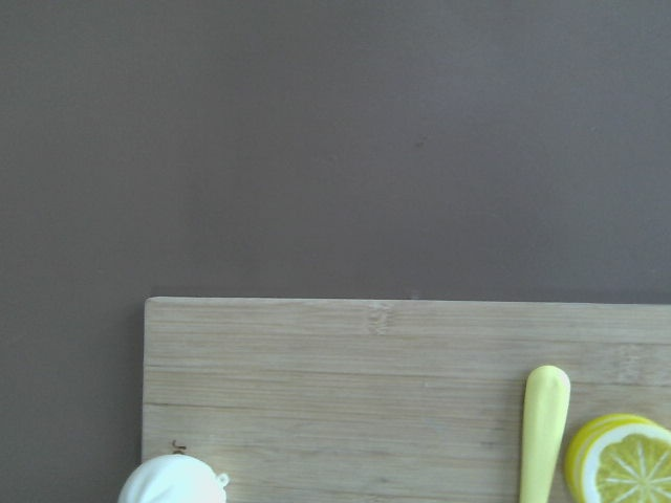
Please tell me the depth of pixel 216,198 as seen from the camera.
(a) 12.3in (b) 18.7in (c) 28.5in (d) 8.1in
a
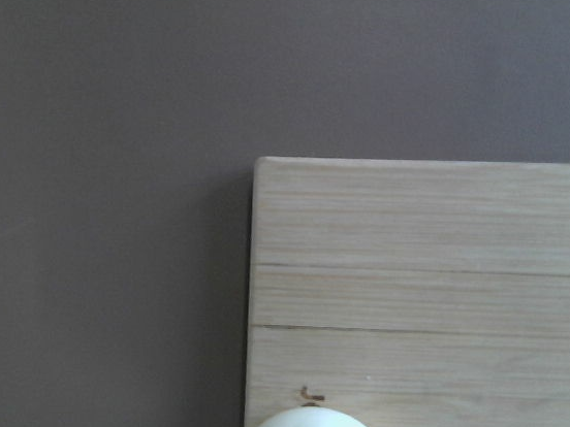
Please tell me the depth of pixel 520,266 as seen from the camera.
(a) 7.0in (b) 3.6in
a
